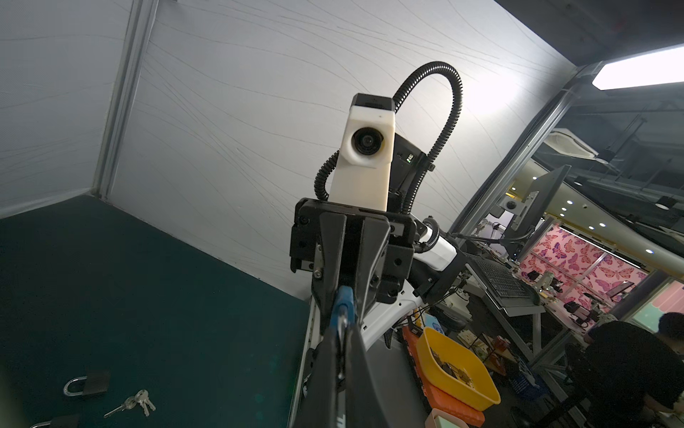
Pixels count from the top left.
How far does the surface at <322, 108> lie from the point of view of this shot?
I'd say 66.2 cm.
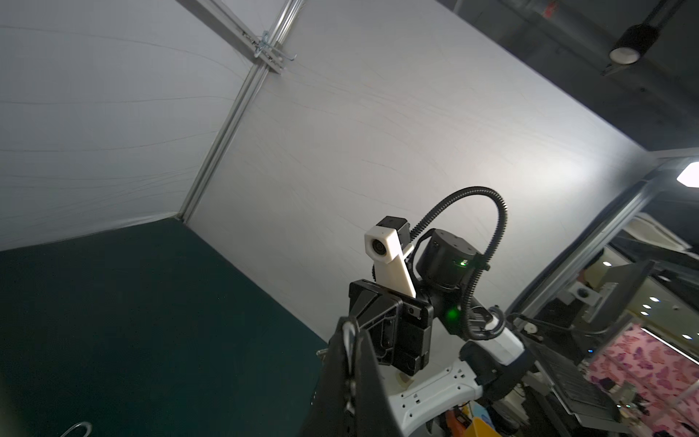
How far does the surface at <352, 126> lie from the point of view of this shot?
I'd say 73.5 cm.
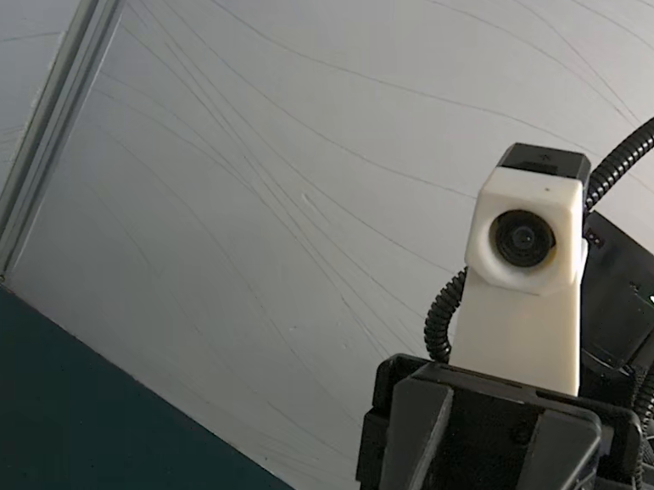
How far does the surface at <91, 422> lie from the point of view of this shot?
I'd say 72.2 cm.
